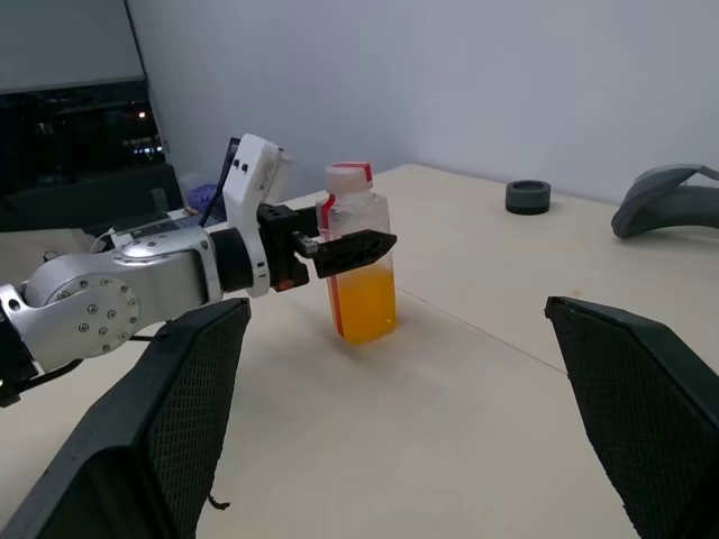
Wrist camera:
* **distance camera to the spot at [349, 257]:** 0.339 m
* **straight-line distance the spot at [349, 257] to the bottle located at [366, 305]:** 0.070 m
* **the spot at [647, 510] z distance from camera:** 0.068 m
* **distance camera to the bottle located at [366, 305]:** 0.394 m
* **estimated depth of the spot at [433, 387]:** 0.348 m
